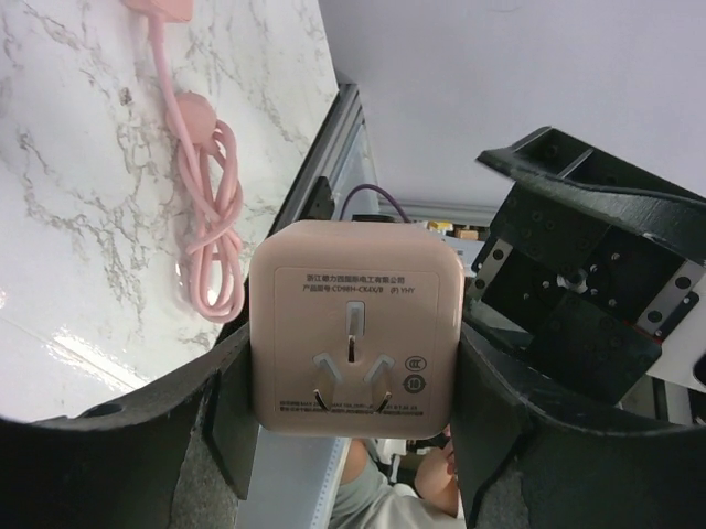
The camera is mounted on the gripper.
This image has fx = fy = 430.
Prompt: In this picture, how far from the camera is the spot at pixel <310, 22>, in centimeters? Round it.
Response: 55 cm

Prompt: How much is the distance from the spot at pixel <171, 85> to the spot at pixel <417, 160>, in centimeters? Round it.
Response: 60 cm

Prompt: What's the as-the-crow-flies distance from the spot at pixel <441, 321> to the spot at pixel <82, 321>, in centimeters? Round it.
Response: 27 cm

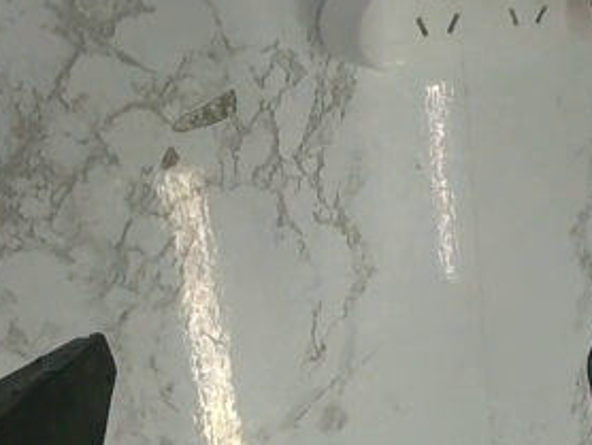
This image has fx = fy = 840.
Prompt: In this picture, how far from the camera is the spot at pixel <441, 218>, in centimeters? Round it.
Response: 35 cm

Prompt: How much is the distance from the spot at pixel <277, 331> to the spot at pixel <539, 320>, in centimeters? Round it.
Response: 13 cm

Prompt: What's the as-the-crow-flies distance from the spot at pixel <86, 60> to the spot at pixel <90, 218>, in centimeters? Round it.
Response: 5 cm

